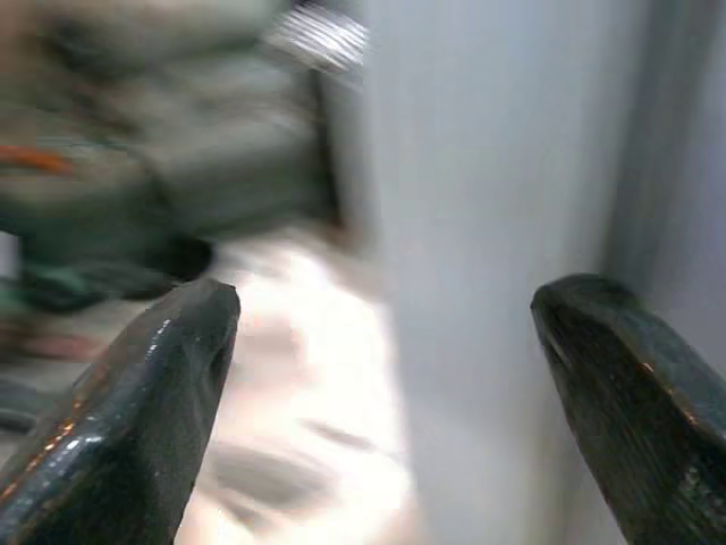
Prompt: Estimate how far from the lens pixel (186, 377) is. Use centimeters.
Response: 7.1 cm.

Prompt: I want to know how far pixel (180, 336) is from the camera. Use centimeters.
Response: 7.1 cm.

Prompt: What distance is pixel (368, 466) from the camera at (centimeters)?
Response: 87.3 cm.

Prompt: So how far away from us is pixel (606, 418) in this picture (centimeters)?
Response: 7.6 cm.

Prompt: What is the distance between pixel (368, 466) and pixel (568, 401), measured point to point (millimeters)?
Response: 859 mm.

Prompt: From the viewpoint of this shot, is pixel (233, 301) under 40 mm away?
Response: Nope.

